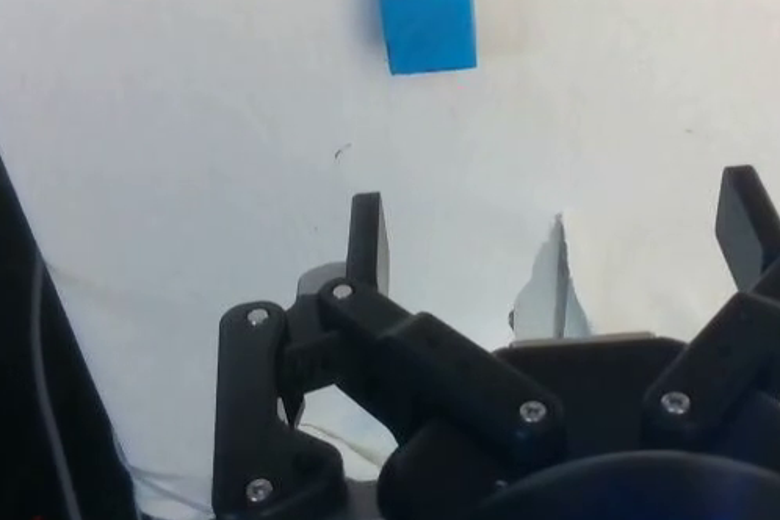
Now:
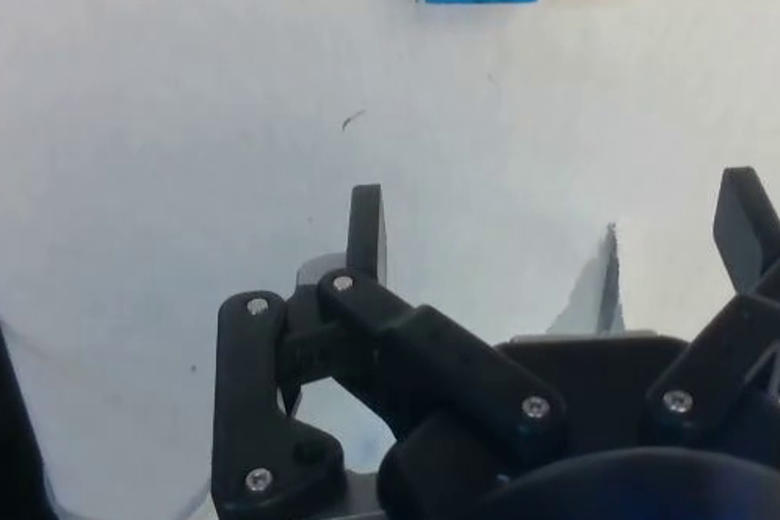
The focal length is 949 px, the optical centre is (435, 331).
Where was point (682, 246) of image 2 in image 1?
[616, 227]
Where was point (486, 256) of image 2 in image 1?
[460, 245]
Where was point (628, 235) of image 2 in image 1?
[572, 222]
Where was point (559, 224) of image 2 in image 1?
[516, 217]
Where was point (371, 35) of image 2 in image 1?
[351, 87]
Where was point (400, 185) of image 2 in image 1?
[385, 197]
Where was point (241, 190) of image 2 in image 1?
[258, 209]
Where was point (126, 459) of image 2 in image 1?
[182, 424]
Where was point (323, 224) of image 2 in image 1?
[326, 231]
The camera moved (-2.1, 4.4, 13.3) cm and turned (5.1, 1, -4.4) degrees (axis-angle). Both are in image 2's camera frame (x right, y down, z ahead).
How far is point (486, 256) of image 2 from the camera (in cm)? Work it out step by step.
In image 1: (460, 245)
Lens distortion: small
Without the rotation = (460, 245) rotated by (-5.1, -1, 4.4) degrees = (447, 331)
Shift in y = 331 - 256 = 75 px
Pixels from centre = 331 - 331 = 0 px
Depth = (focal length × move down - pixels from centre × move ahead) / shift = (949 × 4.4 - 0 × 13.3) / 75 = (4175.6 - 0) / 75 = 4175.6 / 75 = 55.7 cm
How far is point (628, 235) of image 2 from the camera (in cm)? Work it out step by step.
In image 1: (572, 222)
Lens distortion: small
Without the rotation = (572, 222) rotated by (-5.1, -1, 4.4) degrees = (559, 317)
Shift in y = 317 - 235 = 82 px
Pixels from centre = 317 - 331 = -14 px
Depth = (focal length × move down - pixels from centre × move ahead) / shift = (949 × 4.4 - (-14) × 13.3) / 82 = (4175.6 - (-186.2)) / 82 = 4361.8 / 82 = 53.2 cm
